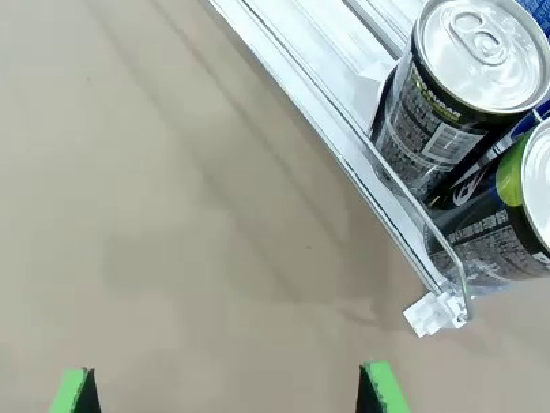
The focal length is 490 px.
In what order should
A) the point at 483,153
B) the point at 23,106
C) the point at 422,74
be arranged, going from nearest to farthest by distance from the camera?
1. the point at 422,74
2. the point at 483,153
3. the point at 23,106

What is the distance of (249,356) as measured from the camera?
254 millimetres

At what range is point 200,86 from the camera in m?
0.286

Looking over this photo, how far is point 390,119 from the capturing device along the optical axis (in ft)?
0.683

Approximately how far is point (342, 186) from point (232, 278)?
7.9 cm

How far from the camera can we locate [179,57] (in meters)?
0.290

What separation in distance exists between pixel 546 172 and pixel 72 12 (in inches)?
11.91

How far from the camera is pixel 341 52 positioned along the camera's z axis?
281 millimetres

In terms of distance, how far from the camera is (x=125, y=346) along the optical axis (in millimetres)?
255

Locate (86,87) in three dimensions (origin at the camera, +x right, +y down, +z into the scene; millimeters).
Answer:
(-118, -76, 288)

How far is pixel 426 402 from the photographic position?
0.807 ft

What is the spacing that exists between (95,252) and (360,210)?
0.151m

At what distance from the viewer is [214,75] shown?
0.287 meters

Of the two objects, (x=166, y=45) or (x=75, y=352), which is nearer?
(x=75, y=352)

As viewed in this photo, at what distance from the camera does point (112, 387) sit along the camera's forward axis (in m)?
0.251

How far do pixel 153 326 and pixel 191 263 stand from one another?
0.041m

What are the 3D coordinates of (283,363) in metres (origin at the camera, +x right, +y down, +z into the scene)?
(0.006, 0.083, 0.253)

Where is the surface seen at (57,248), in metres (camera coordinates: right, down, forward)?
(-0.127, 0.024, 0.267)

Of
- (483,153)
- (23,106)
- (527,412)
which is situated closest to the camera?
(483,153)

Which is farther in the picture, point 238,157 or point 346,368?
point 238,157

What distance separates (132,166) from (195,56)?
3.09 inches

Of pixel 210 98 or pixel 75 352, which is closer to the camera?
pixel 75 352

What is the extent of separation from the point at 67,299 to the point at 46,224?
0.047 metres
